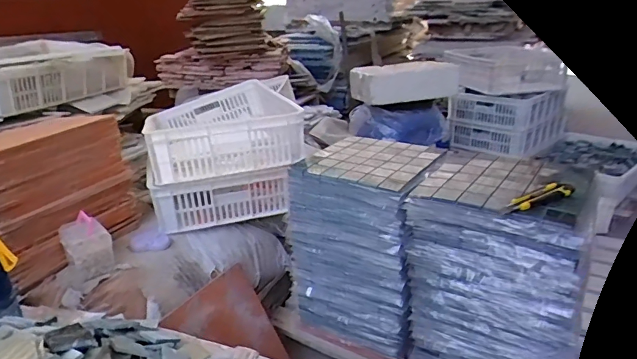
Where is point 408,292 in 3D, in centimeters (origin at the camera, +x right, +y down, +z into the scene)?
(21.3, 26.8, 105.1)

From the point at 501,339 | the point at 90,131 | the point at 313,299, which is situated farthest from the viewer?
the point at 313,299

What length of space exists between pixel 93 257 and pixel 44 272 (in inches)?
5.01

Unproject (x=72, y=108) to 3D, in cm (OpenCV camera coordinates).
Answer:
(-94.4, -27.3, 170.0)

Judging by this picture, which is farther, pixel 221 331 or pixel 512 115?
pixel 512 115

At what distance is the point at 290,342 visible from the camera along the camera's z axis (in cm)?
134.6

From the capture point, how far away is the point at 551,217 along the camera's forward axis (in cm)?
79.1

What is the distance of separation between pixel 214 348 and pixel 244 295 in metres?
0.49

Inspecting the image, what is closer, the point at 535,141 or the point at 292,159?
the point at 292,159

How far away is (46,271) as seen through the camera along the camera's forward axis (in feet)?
3.43

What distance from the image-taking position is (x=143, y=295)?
3.359ft

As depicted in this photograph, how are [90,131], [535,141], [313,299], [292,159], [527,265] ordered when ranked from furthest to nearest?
[535,141] → [292,159] → [313,299] → [90,131] → [527,265]

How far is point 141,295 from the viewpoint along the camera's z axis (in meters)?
1.02

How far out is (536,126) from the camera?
6.204ft

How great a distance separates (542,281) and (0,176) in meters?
1.11

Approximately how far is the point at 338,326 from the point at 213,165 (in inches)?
22.63

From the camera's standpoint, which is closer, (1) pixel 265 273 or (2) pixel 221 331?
(2) pixel 221 331

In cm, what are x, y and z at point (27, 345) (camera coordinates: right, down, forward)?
(-34.6, 19.7, 52.8)

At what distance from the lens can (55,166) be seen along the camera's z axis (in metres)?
1.04

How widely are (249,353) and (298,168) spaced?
599 millimetres

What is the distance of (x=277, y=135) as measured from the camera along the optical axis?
135.9 centimetres

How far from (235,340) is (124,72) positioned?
1.35m

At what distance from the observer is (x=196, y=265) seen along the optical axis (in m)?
1.18
